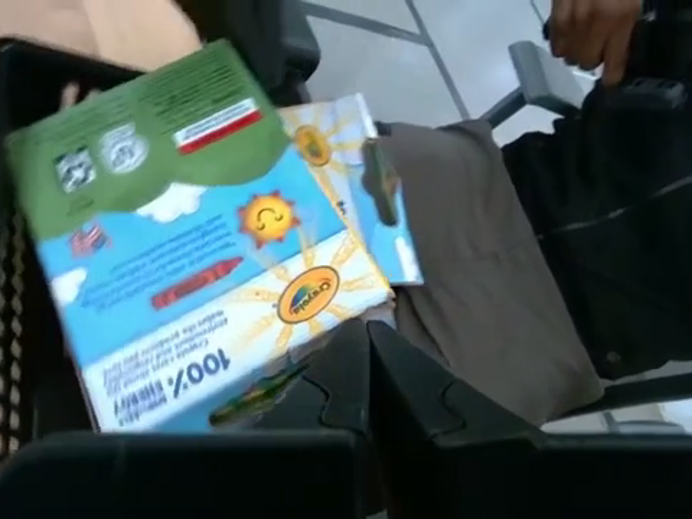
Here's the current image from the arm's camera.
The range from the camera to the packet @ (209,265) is 115 mm.
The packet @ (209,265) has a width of 72 mm.
